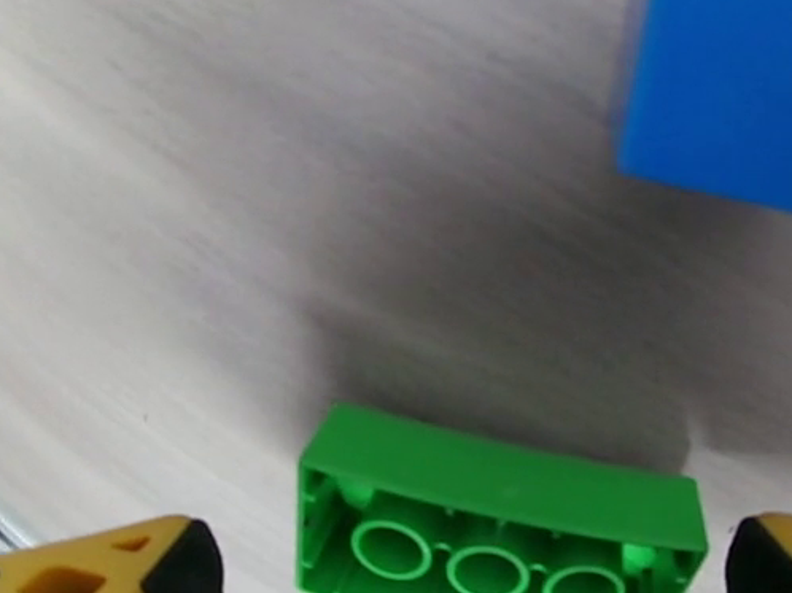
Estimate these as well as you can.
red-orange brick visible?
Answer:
no
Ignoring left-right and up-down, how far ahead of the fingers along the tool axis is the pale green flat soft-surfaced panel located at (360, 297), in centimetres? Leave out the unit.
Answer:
not visible
